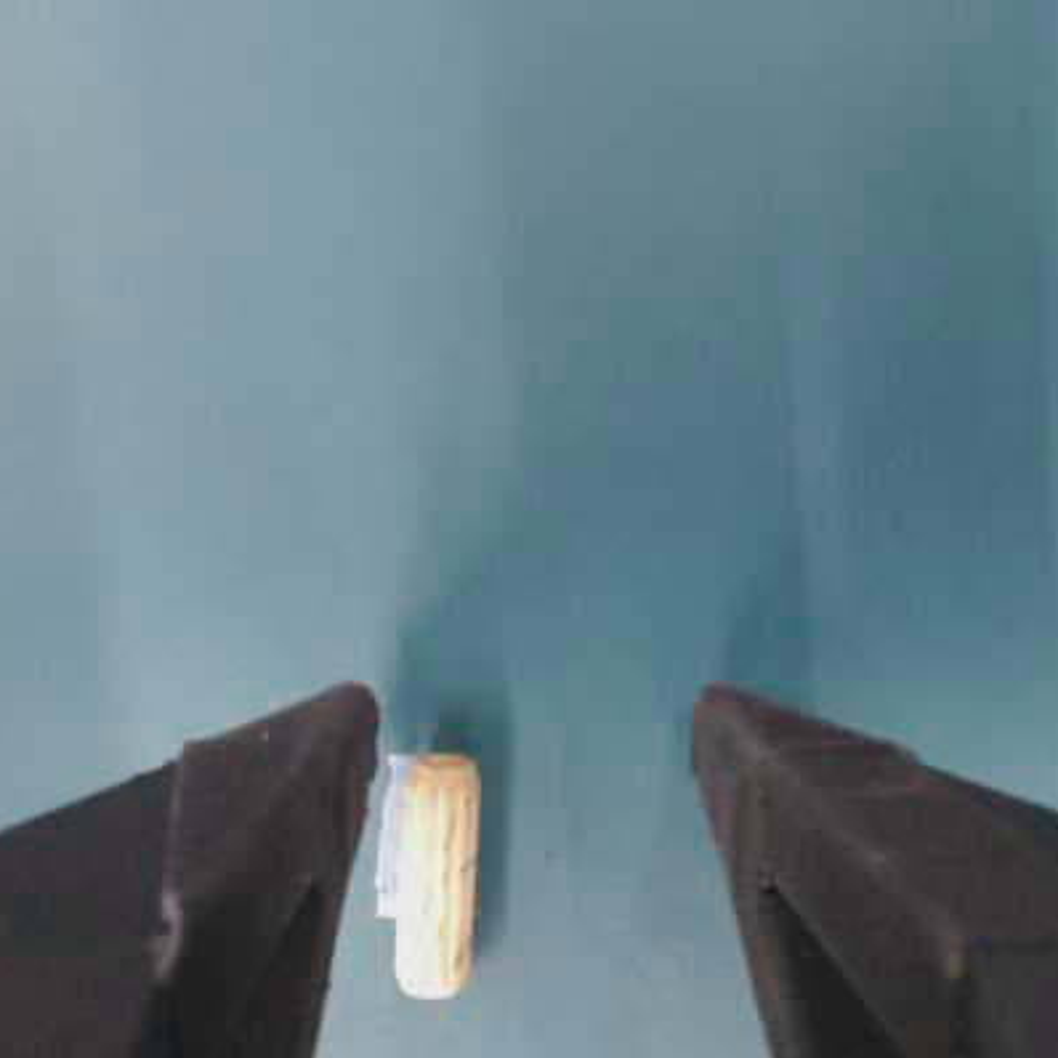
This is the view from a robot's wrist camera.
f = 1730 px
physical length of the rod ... 23 mm
